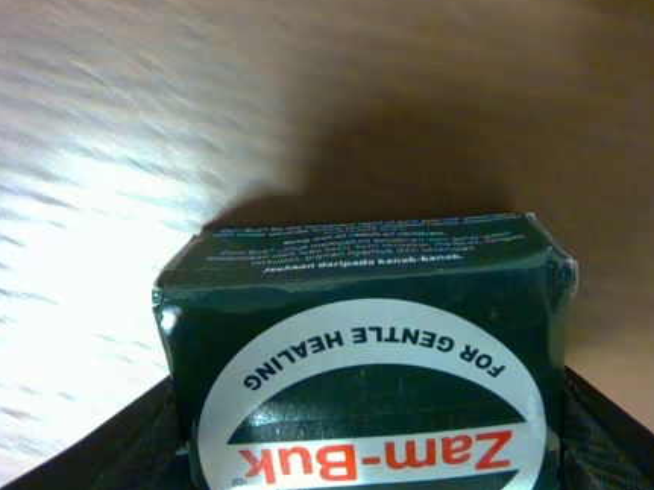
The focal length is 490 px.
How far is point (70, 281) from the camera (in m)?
0.10
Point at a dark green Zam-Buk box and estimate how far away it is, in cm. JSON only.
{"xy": [363, 337], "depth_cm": 7.0}
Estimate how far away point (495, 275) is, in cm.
6.9
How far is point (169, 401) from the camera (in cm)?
7.5
